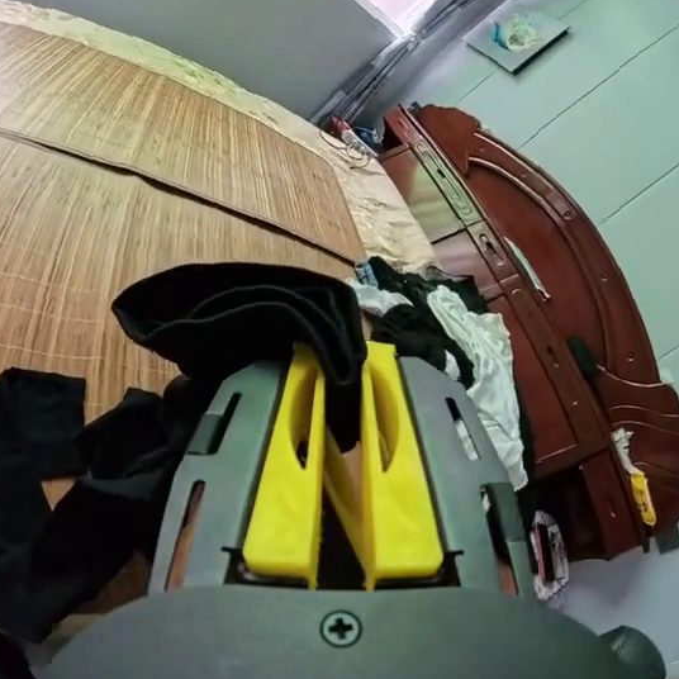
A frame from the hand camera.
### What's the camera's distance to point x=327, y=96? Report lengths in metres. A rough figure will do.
about 3.1 meters

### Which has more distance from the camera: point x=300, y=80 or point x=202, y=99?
point x=300, y=80

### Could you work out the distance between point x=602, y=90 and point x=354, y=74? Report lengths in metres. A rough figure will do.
about 2.3 meters

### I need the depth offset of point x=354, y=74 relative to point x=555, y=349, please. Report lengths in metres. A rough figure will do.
about 1.5 meters

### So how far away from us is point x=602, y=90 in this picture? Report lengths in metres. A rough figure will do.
about 1.7 meters

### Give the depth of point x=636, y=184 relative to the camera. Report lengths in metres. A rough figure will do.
about 1.6 meters

